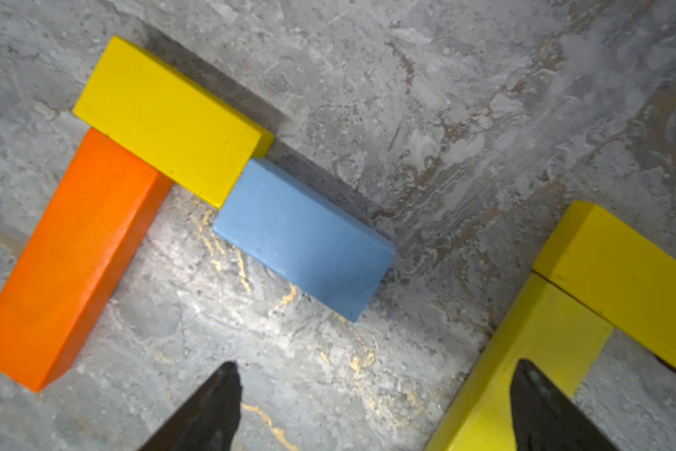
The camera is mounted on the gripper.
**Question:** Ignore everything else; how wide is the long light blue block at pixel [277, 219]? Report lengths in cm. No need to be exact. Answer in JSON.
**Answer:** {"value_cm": 3}

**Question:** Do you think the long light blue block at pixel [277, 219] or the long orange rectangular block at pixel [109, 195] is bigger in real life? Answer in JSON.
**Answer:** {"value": "long orange rectangular block"}

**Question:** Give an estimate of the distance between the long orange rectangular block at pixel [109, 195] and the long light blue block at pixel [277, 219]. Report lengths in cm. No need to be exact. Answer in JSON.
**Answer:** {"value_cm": 6}

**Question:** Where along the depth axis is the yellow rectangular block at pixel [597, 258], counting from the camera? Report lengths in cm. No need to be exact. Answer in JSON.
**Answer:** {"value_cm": 12}

